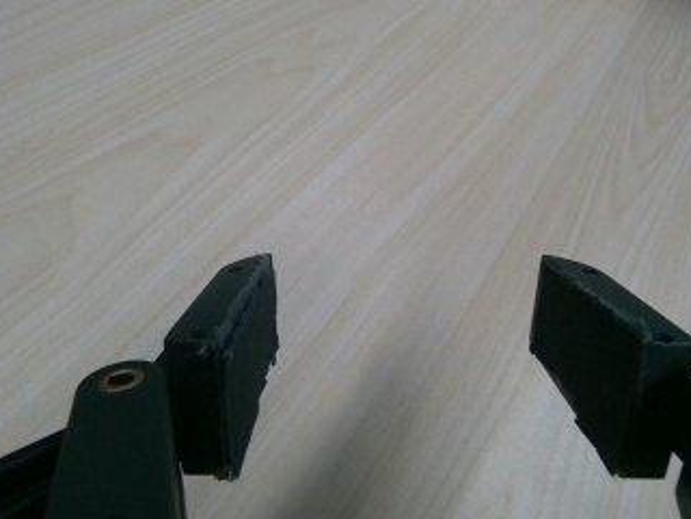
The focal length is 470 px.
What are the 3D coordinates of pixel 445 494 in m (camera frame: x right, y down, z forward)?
(0.030, 0.070, 0.139)

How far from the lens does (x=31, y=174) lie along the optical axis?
7.39 inches

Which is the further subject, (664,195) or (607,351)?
(664,195)

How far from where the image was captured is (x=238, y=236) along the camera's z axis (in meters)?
0.183

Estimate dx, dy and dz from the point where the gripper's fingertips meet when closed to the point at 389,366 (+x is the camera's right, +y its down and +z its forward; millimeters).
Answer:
(1, 29, 47)

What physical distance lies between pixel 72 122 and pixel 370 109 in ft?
0.440

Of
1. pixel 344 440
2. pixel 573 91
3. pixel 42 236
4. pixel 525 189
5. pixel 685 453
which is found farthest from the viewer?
pixel 573 91

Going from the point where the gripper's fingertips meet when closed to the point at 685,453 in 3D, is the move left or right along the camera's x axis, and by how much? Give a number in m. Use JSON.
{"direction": "right", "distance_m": 0.036}

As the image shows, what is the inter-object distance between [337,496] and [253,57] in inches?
8.31

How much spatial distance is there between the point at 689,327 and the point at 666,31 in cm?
25.3

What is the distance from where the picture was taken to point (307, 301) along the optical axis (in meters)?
0.170

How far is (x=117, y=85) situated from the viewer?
222 mm

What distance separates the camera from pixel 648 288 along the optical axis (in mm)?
191

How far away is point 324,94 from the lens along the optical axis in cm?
23.7

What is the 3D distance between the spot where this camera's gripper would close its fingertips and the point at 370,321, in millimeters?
58

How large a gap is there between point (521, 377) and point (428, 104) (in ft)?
0.481

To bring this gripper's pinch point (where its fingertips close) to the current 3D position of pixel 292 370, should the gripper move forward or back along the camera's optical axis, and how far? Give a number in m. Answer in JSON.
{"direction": "forward", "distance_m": 0.042}

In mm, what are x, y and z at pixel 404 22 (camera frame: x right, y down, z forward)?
(36, -144, 284)

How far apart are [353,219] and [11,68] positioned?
17.3cm

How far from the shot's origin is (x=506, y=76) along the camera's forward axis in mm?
265

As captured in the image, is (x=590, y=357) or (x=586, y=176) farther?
(x=586, y=176)

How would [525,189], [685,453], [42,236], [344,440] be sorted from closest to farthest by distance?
[685,453], [344,440], [42,236], [525,189]

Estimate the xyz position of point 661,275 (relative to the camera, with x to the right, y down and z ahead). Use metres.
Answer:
(0.137, 0.007, 0.195)

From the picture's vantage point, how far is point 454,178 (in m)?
0.214

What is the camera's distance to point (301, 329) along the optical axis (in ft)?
0.537

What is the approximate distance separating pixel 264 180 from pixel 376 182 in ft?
0.159
